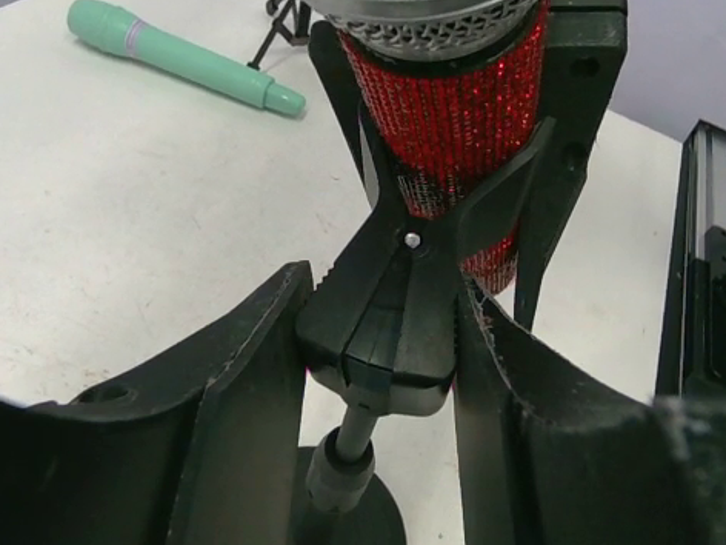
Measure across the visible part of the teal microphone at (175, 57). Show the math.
Real size ~ 23.5 cm
Edges: (70, 11), (301, 113)
Size in the image = sqrt((301 - 70)**2 + (113 - 11)**2) = 253 px
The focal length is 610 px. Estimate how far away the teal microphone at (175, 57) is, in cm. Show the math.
Depth = focal length * real size / size in the image = 610 * 23.5 / 253 = 56.7 cm
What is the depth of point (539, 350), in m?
0.093
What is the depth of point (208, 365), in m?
0.085
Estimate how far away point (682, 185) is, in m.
0.681
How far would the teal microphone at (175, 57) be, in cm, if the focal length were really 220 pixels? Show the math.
Depth = focal length * real size / size in the image = 220 * 23.5 / 253 = 20.4 cm
